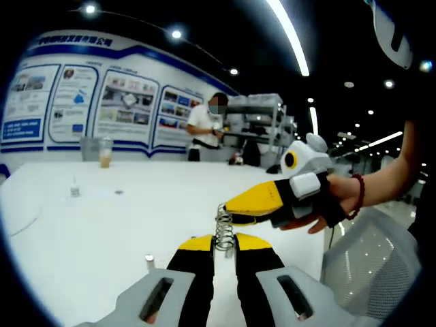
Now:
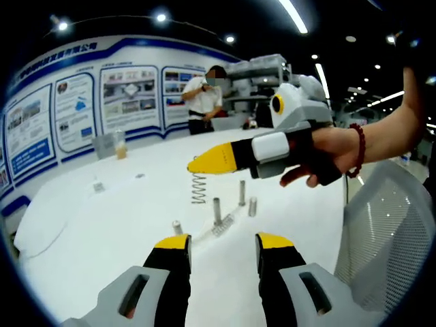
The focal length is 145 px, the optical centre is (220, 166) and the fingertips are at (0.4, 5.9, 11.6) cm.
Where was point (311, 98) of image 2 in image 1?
[317, 150]
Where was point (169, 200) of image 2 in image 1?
[147, 227]
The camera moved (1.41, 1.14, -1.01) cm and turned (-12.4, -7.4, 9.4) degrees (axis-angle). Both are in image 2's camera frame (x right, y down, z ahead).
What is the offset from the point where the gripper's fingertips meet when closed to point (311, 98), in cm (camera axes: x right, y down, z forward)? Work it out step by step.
In image 1: (317, 150)
Lens distortion: too large to triangulate
Estimated depth ≈ 13.7 cm
Right of the camera ≈ 11.1 cm
Down from the camera ≈ -8.4 cm
Offset = (right, down, depth) - fingertips = (11.1, -8.4, 13.7) - (0.4, 5.9, 11.6) = (10.7, -14.3, 2.1) cm
Would closing now pinch that exact spot? no
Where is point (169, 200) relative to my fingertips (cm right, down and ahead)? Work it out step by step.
In image 1: (147, 227)
Lens distortion: too large to triangulate
Estimated depth ≈ 33.5 cm
Right of the camera ≈ -12.6 cm
Down from the camera ≈ 8.3 cm
Offset = (right, down, depth) - fingertips = (-12.6, 8.3, 33.5) - (0.4, 5.9, 11.6) = (-13.0, 2.4, 21.9) cm
Would closing now pinch that exact spot? no
